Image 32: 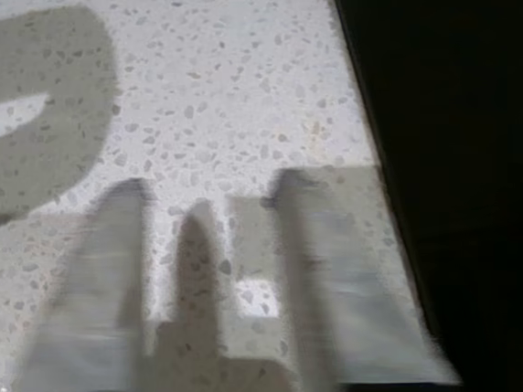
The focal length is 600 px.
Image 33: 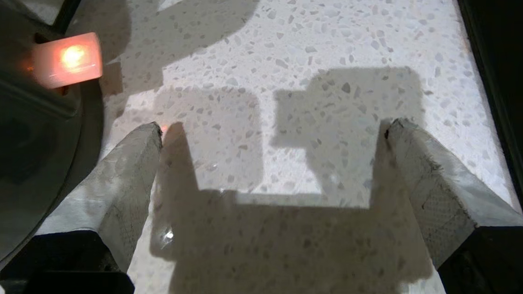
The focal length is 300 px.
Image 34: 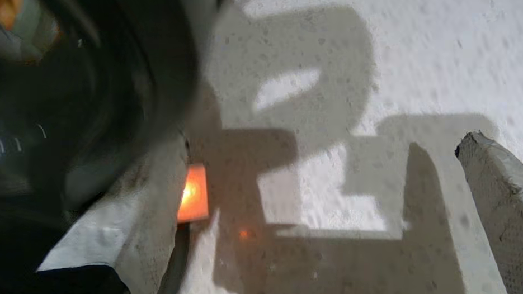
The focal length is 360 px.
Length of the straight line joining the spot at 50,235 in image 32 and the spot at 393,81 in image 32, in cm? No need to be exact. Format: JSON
{"answer_cm": 12}
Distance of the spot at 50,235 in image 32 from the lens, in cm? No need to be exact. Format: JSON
{"answer_cm": 18}
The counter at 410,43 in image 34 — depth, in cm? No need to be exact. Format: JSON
{"answer_cm": 16}
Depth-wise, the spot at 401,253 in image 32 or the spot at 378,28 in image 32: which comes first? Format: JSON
{"answer": "spot at 401,253 in image 32"}
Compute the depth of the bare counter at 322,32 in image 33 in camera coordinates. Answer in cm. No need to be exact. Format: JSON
{"answer_cm": 14}
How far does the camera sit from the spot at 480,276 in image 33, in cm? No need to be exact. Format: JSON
{"answer_cm": 7}
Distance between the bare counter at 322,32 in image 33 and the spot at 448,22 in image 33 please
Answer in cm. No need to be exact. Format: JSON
{"answer_cm": 5}
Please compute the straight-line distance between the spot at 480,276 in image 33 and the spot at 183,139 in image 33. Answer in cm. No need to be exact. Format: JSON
{"answer_cm": 11}
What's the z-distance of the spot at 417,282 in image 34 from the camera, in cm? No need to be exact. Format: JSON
{"answer_cm": 13}
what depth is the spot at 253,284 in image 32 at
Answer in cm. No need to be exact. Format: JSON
{"answer_cm": 18}
